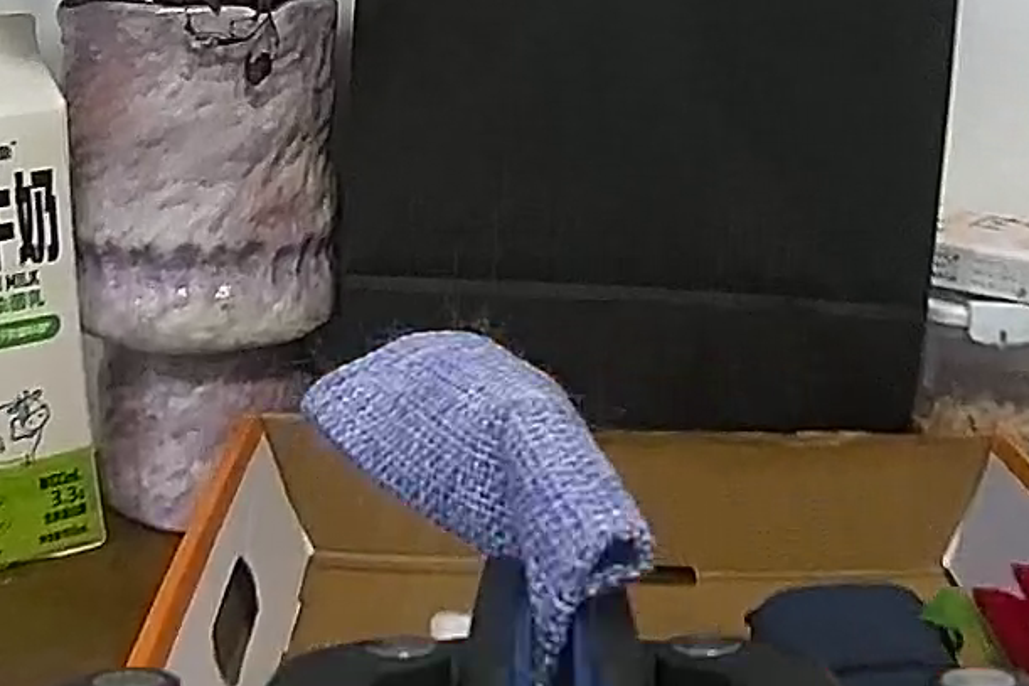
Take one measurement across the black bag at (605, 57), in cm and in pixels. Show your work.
Actual size ≈ 24.9 cm
Opposite edges: (349, 29), (951, 95)
Apparent size = √((951 - 349)² + (95 - 29)²) = 606 px
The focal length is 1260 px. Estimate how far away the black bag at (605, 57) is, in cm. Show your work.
Depth = focal length · actual size / apparent size = 1260 · 24.9 / 606 = 51.8 cm
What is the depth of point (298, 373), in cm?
55.1
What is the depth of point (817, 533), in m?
0.54
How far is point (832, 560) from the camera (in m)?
0.54
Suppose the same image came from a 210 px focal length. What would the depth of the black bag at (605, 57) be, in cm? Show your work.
Depth = focal length · actual size / apparent size = 210 · 24.9 / 606 = 8.6 cm
